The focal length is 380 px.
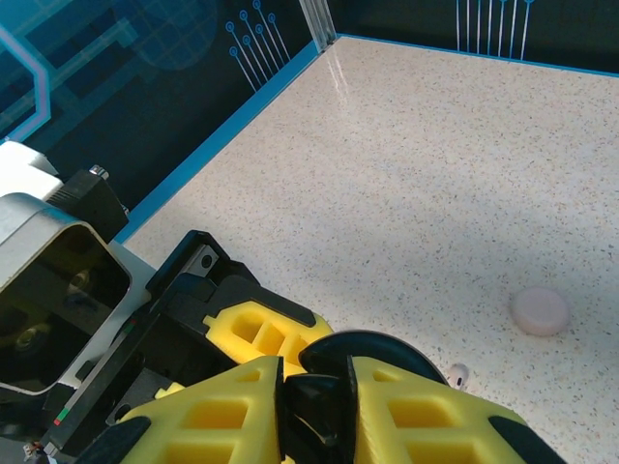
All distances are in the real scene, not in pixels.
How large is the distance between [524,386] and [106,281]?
369mm

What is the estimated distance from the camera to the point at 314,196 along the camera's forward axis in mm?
571

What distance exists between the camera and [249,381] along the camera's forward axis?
0.255ft

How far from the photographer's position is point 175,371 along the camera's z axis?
0.528 ft

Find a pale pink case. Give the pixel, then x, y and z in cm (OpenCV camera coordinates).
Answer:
(541,312), at (22.8, 7.6, 37.2)

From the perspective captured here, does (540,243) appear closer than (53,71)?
Yes

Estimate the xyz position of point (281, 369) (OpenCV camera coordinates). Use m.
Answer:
(-0.006, 0.029, 0.083)

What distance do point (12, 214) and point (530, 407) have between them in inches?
15.68

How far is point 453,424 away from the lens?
0.204 ft

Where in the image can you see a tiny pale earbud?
(458, 372)

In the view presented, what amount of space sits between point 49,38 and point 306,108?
0.41 metres

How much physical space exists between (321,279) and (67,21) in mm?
525

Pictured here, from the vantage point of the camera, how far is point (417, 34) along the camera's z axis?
0.71 m

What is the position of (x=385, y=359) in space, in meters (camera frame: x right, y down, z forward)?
(0.019, 0.032, 0.098)

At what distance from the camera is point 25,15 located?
0.52m

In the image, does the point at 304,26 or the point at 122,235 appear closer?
the point at 122,235

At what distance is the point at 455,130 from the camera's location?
549mm

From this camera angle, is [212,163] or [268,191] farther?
[212,163]

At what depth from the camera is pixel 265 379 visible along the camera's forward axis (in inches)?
3.01
